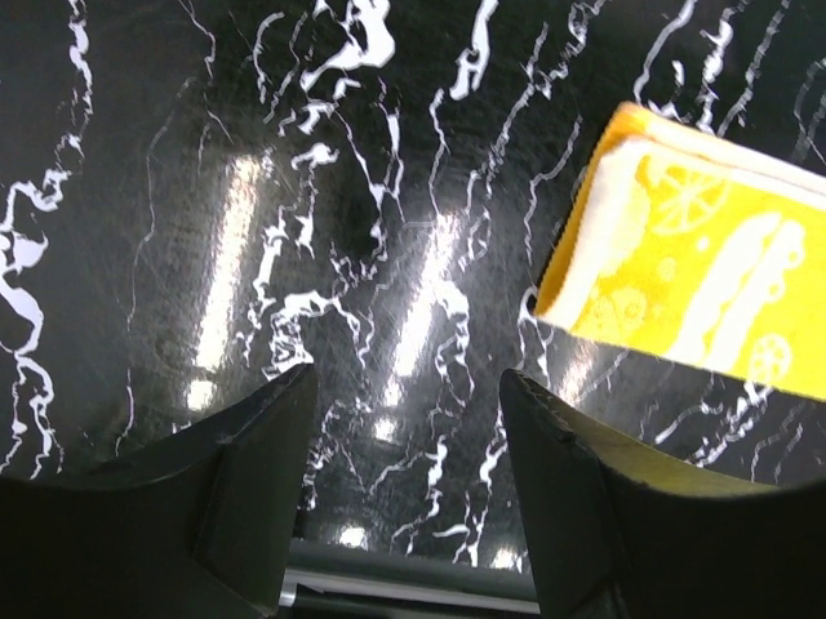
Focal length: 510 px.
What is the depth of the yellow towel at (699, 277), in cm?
28.8
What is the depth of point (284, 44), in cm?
23.5
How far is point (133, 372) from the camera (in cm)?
27.0
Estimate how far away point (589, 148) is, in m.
0.27
